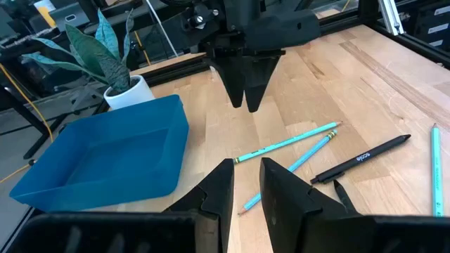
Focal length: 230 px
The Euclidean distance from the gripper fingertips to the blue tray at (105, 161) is 421 millimetres.
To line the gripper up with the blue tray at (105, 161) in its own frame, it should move 250 millimetres to the left and 158 millimetres down.
